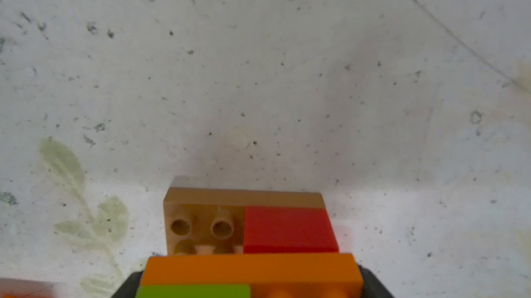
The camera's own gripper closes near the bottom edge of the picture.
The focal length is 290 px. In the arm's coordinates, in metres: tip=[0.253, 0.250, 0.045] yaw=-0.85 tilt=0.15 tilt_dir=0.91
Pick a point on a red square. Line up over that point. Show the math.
Red square: at (281, 230)
Spot straight below the gripper: (248, 287)
Offset right in the picture ≈ 0.011 m
Offset up in the picture ≈ 0.010 m
Picture right, in the arm's axes = (cos(yaw), sin(yaw)) = (cos(-0.85), sin(-0.85)) = (0.660, -0.751)
Picture up, in the arm's axes = (-sin(yaw), cos(yaw)) = (0.751, 0.660)
Move = offset right × picture right + offset up × picture up = 0.011 × (0.660, -0.751) + 0.010 × (0.751, 0.660) = (0.015, -0.002) m
New position = tip + move = (0.253, 0.250) + (0.015, -0.002) = (0.268, 0.248) m
Length of the move = √(0.015² + (-0.002)²) = 0.015 m
Already lined up (within 0.02 m)? 0.015 < 0.02, so yes
